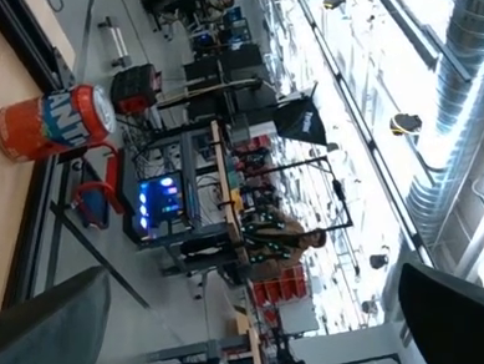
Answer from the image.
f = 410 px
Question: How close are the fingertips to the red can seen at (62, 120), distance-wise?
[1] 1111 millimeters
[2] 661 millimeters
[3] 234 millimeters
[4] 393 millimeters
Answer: 4

